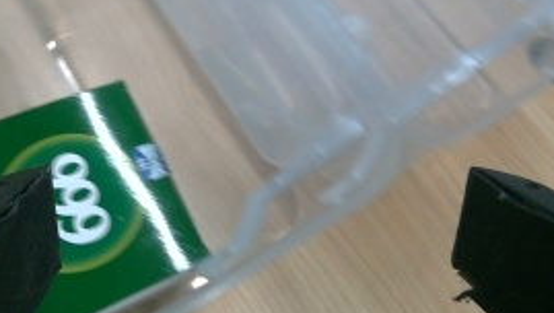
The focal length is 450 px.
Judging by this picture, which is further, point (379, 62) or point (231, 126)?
point (379, 62)

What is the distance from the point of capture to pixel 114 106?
0.175 meters

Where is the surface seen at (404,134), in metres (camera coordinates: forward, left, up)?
(0.321, -0.086, 0.015)

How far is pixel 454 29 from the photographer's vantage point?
0.385 meters

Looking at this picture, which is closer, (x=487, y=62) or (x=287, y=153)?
(x=287, y=153)

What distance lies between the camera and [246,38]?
0.319m

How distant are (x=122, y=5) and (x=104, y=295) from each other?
0.222 metres

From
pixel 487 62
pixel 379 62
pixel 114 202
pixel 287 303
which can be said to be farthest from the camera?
pixel 487 62

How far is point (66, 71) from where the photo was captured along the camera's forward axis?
26.7cm

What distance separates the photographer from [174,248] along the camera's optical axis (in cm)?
16.0

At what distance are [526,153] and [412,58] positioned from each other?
0.105 m

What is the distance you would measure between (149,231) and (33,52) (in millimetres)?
178

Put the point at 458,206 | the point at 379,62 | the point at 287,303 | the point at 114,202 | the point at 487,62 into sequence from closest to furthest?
the point at 114,202 → the point at 287,303 → the point at 458,206 → the point at 379,62 → the point at 487,62

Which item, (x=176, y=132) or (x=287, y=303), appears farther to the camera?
(x=176, y=132)

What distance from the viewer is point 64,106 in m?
0.170

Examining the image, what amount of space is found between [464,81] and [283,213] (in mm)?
188

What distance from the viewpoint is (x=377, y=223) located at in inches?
11.27

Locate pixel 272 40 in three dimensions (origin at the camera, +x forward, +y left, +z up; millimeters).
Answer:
(325, 4, 84)

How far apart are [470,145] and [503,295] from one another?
0.875 ft

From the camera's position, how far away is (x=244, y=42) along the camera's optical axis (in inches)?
12.46

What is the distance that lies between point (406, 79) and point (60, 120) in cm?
25.6

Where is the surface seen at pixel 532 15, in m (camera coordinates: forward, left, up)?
(0.422, -0.220, 0.123)

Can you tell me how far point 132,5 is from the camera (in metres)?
0.303
